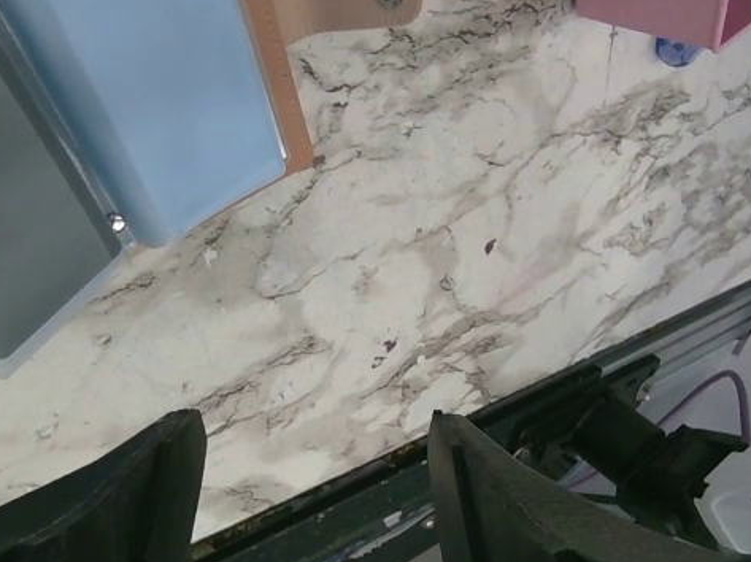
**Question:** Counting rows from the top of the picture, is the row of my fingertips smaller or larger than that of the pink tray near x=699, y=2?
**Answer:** larger

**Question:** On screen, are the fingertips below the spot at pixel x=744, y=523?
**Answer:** no

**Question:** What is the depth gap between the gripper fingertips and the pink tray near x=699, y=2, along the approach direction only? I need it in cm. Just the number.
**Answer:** 16.4

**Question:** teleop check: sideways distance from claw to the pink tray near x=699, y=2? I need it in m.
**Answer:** right by 0.139

